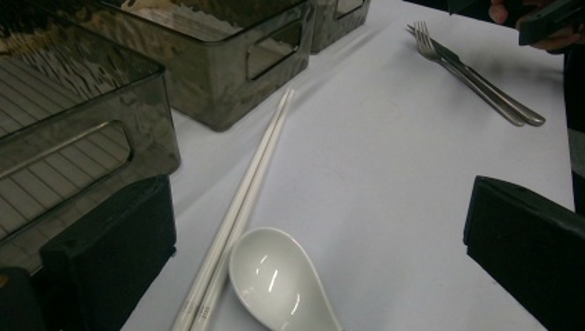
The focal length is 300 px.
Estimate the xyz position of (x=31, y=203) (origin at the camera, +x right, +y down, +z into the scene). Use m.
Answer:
(-0.164, 0.024, 0.186)

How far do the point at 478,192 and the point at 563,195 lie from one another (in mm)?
225

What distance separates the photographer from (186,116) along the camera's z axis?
26.0 centimetres

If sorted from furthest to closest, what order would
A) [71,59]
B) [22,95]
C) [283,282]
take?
1. [22,95]
2. [71,59]
3. [283,282]

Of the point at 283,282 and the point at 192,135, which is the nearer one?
the point at 283,282

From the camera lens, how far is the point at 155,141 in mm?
187

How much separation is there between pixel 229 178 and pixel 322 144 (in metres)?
0.083

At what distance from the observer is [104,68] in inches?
8.26

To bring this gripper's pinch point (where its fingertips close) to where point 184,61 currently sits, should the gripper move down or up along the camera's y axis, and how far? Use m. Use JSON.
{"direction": "up", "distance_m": 0.083}

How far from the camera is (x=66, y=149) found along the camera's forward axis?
219mm

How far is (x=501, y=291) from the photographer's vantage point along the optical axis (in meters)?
0.176

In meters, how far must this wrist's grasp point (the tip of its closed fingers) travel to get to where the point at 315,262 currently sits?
0.083

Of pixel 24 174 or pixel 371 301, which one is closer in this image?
pixel 371 301

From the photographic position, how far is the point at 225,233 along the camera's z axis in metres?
0.185

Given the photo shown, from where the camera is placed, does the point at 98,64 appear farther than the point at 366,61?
No

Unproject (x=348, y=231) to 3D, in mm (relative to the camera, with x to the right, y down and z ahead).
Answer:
(36, 43, 196)

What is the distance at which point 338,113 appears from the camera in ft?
0.927

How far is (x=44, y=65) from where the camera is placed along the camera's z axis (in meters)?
0.271

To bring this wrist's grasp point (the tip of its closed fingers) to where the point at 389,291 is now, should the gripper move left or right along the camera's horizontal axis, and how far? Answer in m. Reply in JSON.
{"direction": "right", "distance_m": 0.046}

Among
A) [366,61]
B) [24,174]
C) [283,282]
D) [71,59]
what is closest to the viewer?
[283,282]

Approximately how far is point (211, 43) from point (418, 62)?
27.6cm

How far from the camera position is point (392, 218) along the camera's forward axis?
0.206m

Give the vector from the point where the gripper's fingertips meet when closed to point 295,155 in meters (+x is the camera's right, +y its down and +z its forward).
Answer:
(-0.007, -0.016, 0.127)

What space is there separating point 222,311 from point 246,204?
0.220 feet

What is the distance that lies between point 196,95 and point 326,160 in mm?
113

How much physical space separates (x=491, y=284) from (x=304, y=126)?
17.6cm

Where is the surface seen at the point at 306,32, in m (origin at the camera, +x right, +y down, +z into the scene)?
(0.014, -0.132, 0.294)
